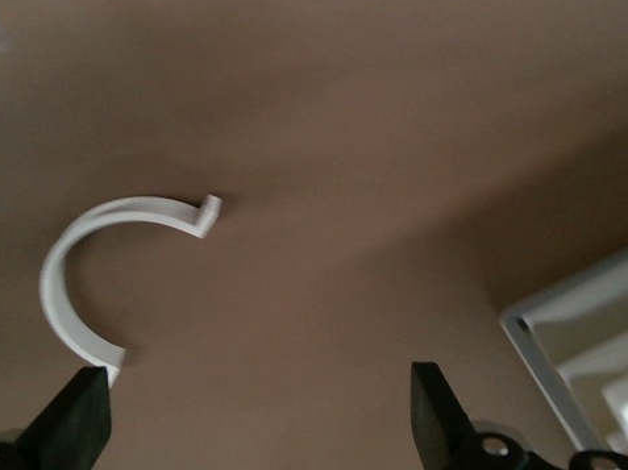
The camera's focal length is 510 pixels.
[request] Along the gripper's pointing direction, how far is the fingertip plane from the white C-shaped clip at pixel (x=57, y=278)?
[reply] 237 mm.
[request] Relative to my gripper, is the white C-shaped clip at pixel (x=57, y=278) on the left or the right?
[reply] Left.
